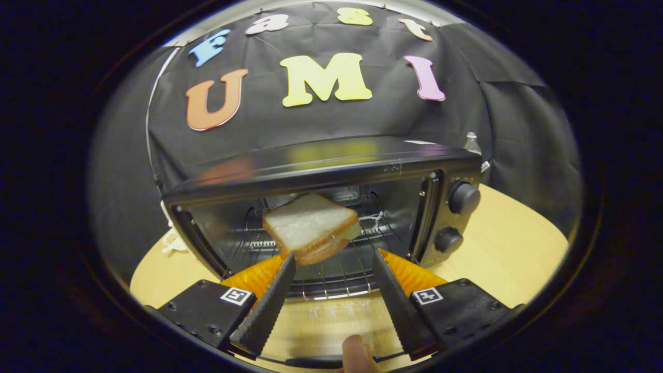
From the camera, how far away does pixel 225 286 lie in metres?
0.067

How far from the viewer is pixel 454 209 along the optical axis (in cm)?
13.5

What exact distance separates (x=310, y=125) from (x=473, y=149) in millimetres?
531

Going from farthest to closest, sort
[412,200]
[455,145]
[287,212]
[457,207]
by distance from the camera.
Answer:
1. [455,145]
2. [287,212]
3. [412,200]
4. [457,207]

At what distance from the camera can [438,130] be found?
0.590 meters

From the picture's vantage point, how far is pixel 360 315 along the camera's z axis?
152 mm

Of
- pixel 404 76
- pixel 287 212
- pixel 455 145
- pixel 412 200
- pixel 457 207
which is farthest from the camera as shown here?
pixel 455 145

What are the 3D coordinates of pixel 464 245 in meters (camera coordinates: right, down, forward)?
(0.238, 0.111, 0.231)

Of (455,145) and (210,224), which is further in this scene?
(455,145)

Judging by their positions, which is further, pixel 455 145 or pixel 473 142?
pixel 455 145

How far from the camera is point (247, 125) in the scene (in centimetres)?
51.9

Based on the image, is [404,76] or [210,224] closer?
[210,224]

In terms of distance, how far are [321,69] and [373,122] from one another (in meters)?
0.335

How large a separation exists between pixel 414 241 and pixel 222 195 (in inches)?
7.58

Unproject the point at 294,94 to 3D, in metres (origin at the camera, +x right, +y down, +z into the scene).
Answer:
(-0.152, -0.425, 0.516)

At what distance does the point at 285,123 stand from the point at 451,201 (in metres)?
0.581

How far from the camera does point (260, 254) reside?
0.226m

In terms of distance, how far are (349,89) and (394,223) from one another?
58.6 cm

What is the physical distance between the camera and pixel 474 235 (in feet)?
0.804

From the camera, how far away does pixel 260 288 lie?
8.3 centimetres

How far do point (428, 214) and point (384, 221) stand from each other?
0.421 feet

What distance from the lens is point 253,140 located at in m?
0.538

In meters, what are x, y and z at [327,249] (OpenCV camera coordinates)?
(-0.010, 0.071, 0.176)
